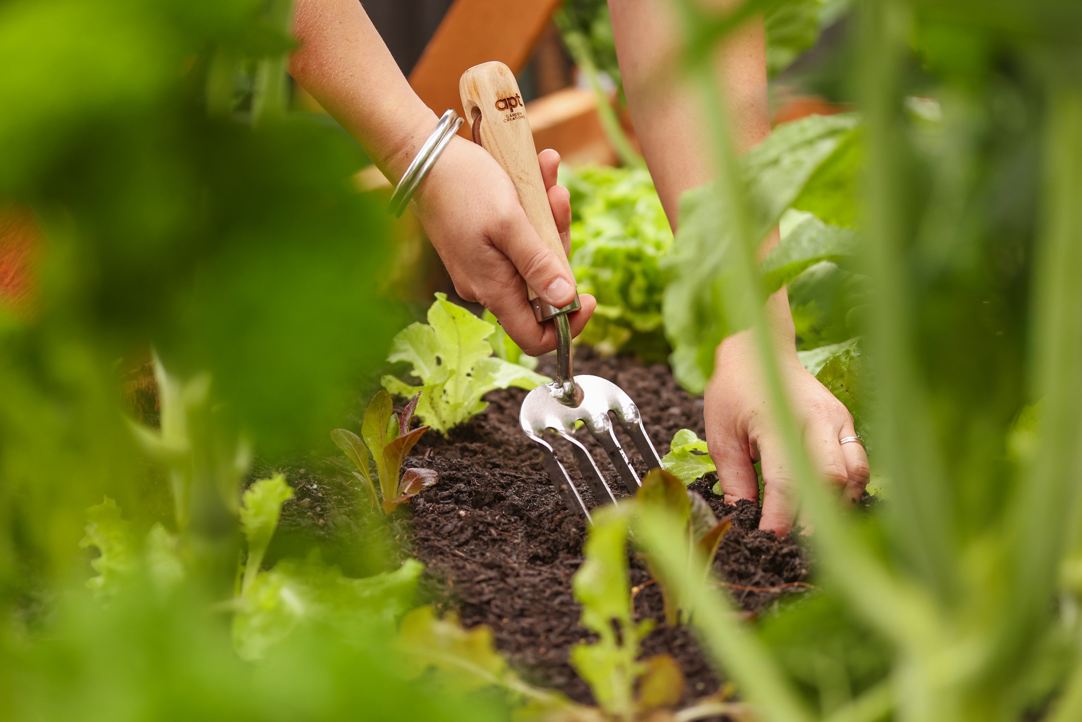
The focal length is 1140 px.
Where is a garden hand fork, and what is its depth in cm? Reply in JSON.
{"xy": [566, 390], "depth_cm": 71.2}
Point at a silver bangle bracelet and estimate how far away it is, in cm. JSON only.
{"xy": [424, 161], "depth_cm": 64.1}
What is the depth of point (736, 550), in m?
0.563
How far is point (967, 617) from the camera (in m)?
0.365
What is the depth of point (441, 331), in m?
0.797
